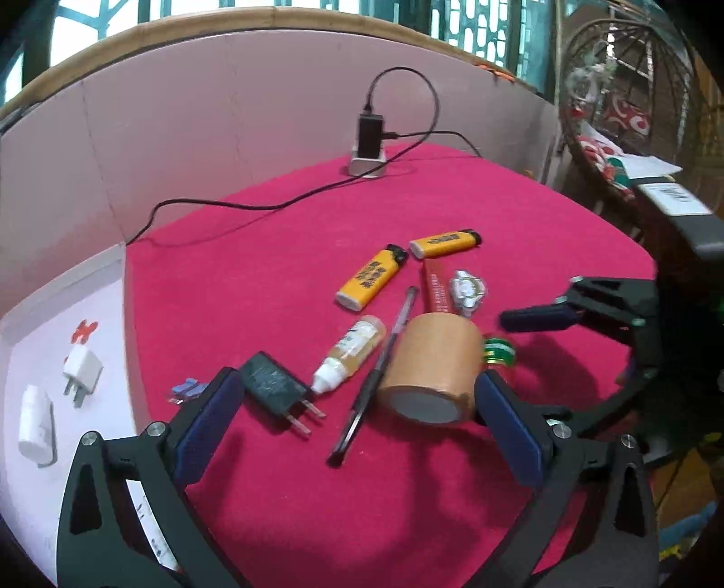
Prompt: How much distance separates the camera from pixel x=220, y=217? Measure in inches.
Response: 12.3 inches or so.

Prompt: the depth at pixel x=156, y=312? Measure in inches.
Response: Roughly 8.0 inches.

Prompt: does pixel x=445, y=372 sit closer to the lens than pixel x=199, y=343 does
Answer yes or no.
Response: yes

